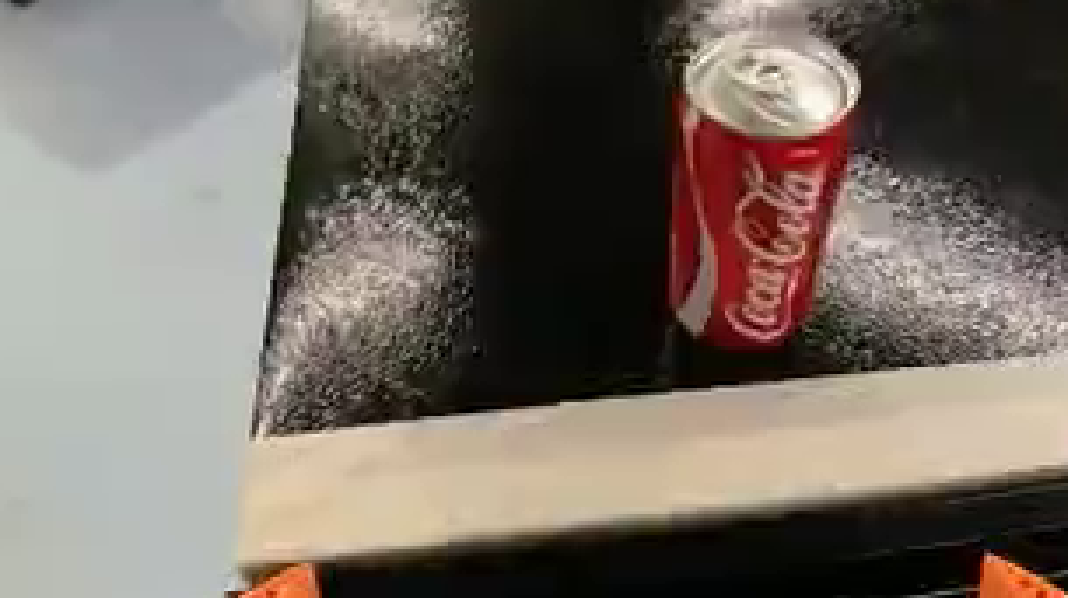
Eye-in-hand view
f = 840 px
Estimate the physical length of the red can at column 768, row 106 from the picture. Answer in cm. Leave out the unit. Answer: 11.0
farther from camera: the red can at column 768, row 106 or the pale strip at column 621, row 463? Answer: pale strip
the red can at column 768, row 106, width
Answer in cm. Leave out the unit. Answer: 5.4
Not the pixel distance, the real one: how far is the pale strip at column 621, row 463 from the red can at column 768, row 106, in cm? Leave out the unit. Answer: 12.6
